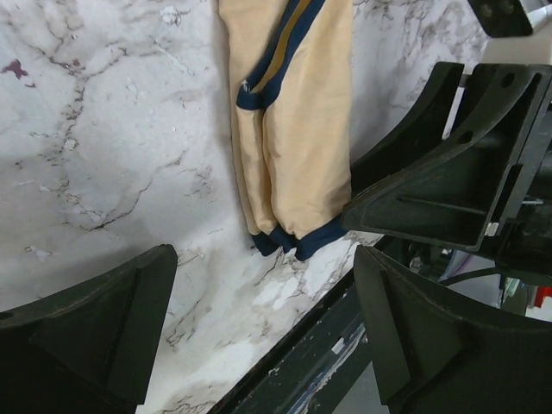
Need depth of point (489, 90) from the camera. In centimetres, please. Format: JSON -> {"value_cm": 17.4}
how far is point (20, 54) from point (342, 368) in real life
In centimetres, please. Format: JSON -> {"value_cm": 33.2}
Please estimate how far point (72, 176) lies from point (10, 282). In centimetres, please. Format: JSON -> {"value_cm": 4.5}
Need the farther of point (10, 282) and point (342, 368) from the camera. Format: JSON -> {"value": "point (342, 368)"}
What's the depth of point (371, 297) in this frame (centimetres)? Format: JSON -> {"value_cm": 12.3}
